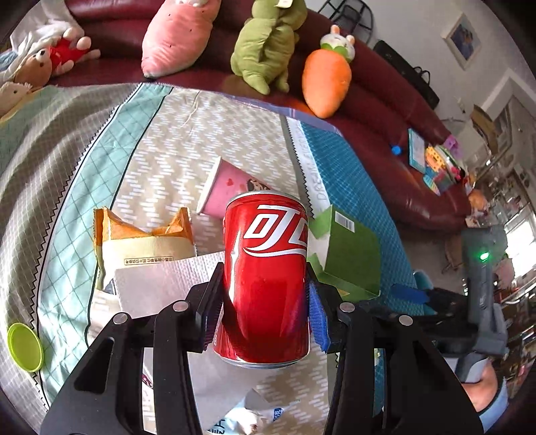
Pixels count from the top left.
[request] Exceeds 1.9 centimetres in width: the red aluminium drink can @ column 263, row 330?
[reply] Yes.
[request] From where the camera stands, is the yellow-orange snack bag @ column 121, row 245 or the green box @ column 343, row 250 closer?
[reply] Closer: the yellow-orange snack bag
